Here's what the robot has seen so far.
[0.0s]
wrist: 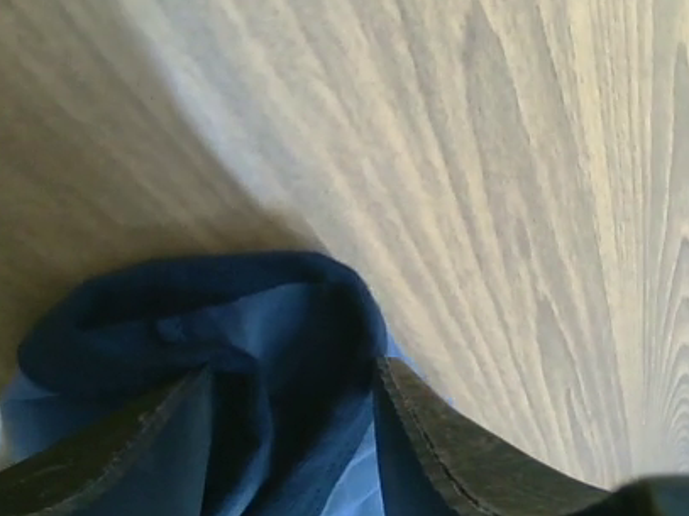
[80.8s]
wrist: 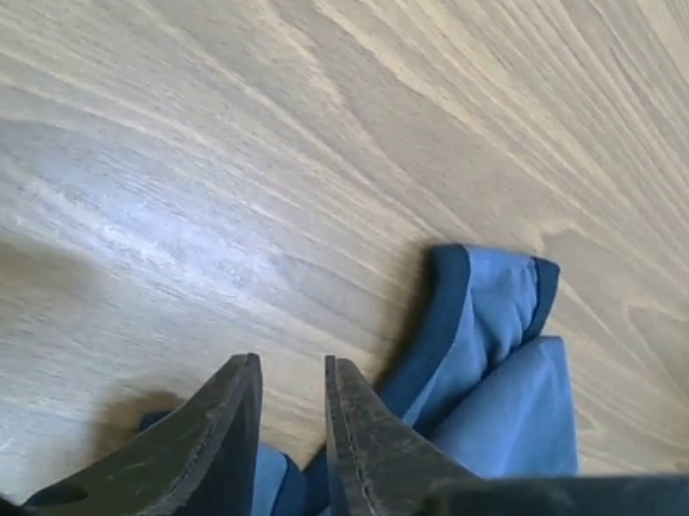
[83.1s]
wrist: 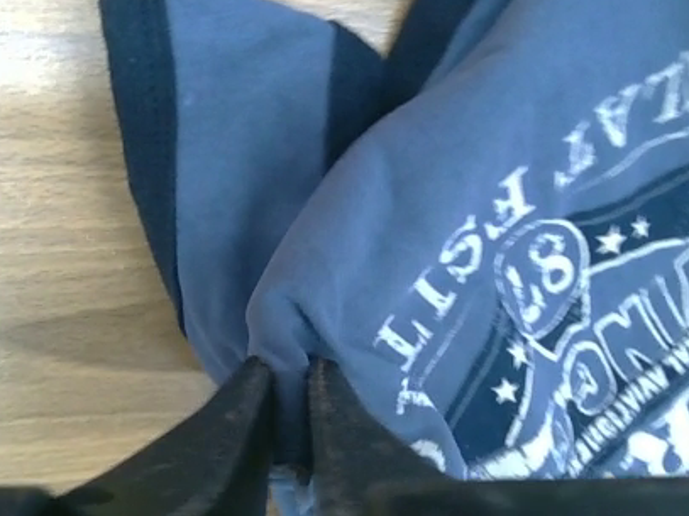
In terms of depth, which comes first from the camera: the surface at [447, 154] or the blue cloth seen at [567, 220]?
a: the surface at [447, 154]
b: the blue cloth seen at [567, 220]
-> a
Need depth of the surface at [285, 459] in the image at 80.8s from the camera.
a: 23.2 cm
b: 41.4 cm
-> a
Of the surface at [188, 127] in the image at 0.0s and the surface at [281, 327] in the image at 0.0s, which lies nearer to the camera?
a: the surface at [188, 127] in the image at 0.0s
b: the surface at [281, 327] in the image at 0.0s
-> a
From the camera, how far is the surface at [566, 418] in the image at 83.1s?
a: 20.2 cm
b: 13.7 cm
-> a
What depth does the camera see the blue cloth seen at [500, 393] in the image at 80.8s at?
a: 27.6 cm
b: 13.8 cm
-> a
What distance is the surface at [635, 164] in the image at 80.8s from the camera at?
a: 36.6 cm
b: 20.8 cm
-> a
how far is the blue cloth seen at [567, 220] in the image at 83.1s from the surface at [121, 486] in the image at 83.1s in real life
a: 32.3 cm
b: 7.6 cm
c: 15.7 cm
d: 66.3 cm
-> c
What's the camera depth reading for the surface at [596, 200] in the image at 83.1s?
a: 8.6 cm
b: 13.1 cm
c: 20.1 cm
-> c
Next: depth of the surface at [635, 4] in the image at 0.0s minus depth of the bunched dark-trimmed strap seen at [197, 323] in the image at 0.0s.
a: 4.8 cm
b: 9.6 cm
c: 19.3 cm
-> a
